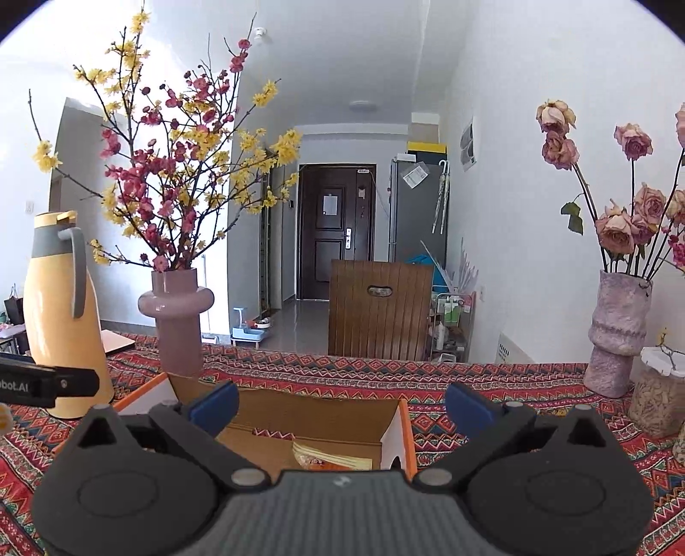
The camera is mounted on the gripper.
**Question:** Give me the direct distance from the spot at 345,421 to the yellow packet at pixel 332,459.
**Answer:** roughly 6.6 cm

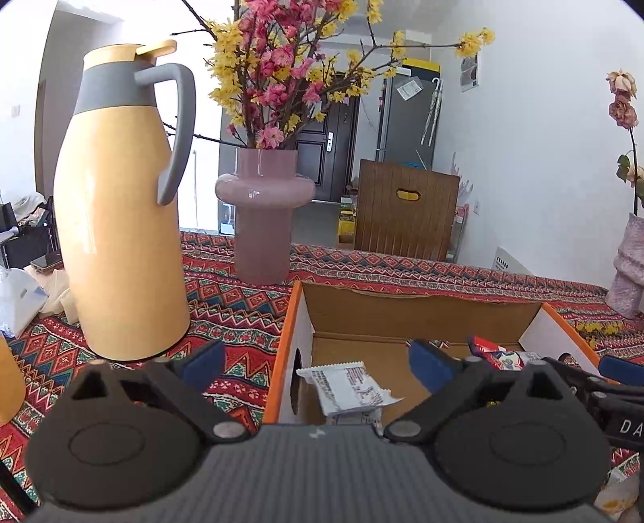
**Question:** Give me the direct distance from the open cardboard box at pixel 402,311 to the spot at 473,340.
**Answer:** roughly 8.7 cm

